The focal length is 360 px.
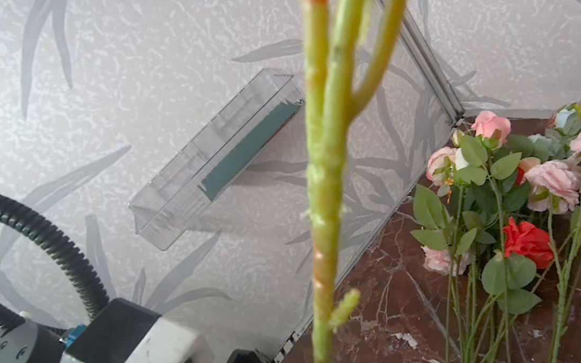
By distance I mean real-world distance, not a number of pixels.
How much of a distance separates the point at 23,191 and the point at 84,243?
12.3 cm

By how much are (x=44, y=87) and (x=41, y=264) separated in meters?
0.281

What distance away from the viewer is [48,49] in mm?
601

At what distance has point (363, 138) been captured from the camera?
833mm

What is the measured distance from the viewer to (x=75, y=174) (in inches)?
25.44

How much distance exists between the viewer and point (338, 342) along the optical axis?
2.191 feet

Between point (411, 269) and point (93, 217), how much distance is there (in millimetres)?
582

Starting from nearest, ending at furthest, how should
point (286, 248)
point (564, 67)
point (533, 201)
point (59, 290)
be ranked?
point (533, 201) → point (564, 67) → point (59, 290) → point (286, 248)

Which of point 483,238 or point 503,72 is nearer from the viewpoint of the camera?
point 483,238

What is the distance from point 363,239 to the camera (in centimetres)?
88.2

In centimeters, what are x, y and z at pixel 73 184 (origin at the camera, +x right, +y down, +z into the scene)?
(-36.9, 0.5, 64.7)

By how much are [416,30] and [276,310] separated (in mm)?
674

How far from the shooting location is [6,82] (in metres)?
0.590

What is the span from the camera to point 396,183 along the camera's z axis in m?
0.887

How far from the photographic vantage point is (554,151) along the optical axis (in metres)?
0.542

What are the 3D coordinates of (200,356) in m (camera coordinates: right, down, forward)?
(-0.036, 0.067, 0.150)

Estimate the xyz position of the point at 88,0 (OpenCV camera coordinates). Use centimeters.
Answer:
(-32.0, -27.1, 60.7)

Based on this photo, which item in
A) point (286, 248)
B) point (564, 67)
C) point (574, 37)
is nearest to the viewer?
point (574, 37)

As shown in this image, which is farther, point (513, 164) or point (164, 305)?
point (164, 305)

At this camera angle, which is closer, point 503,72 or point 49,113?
point 49,113

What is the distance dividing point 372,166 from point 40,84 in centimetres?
65.3

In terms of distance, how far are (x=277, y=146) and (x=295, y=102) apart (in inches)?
5.27

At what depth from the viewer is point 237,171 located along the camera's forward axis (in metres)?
0.631
